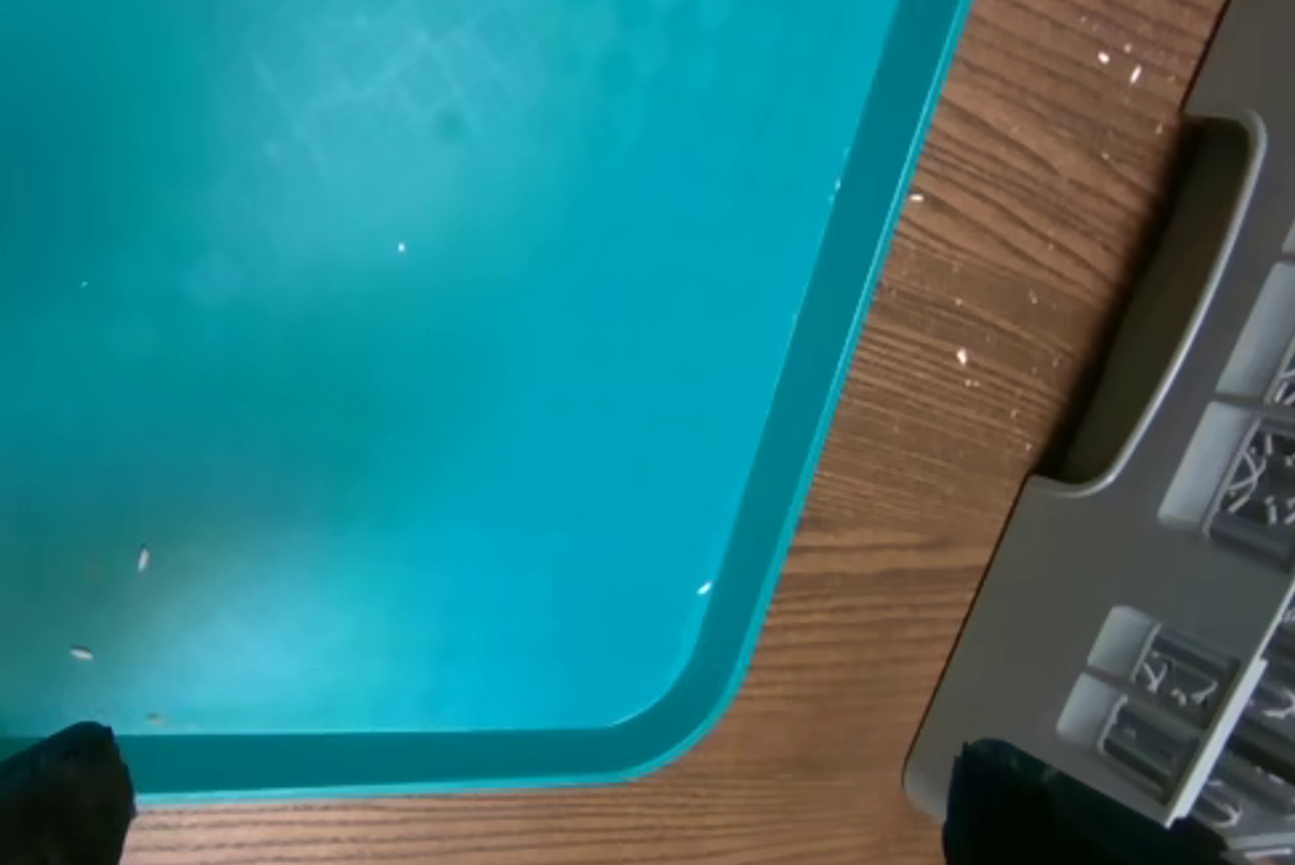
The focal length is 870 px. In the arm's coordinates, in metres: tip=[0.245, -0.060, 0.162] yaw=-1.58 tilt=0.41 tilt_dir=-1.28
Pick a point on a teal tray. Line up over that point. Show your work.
Teal tray: at (280, 312)
Where the gripper would land: (306, 396)
Offset right in the picture ≈ -0.005 m
Offset up in the picture ≈ 0.024 m
Picture right, in the arm's axes = (cos(yaw), sin(yaw)) = (cos(-1.58), sin(-1.58)) = (-0.009, -1.000)
Picture up, in the arm's axes = (-sin(yaw), cos(yaw)) = (1.000, -0.009)
Move = offset right × picture right + offset up × picture up = -0.005 × (-0.009, -1.000) + 0.024 × (1.000, -0.009) = (0.024, 0.005) m
Target = tip + move = (0.245, -0.060) + (0.024, 0.005) = (0.269, -0.055) m
Distance to move = √(0.024² + 0.005²) = 0.025 m
Lined up already (within 0.02 m)? 0.025 ≥ 0.02, so no
